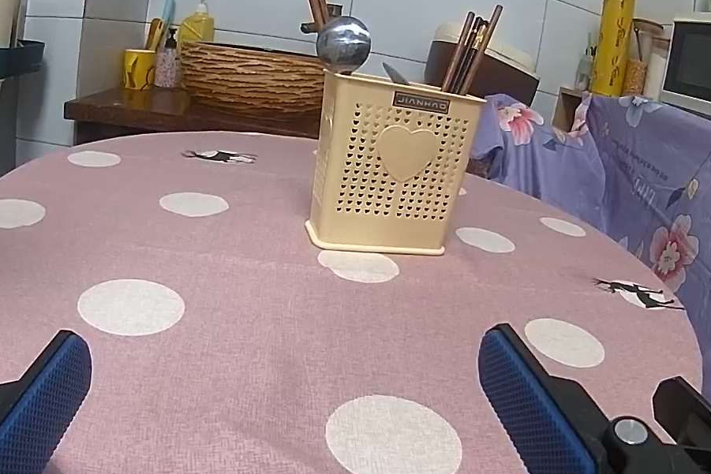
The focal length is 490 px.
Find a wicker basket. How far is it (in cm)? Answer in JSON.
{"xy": [237, 78], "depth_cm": 96.0}
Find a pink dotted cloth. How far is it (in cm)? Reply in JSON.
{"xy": [211, 438], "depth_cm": 19.6}
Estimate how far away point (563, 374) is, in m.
0.277
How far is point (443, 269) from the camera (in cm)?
42.5
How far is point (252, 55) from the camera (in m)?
0.937
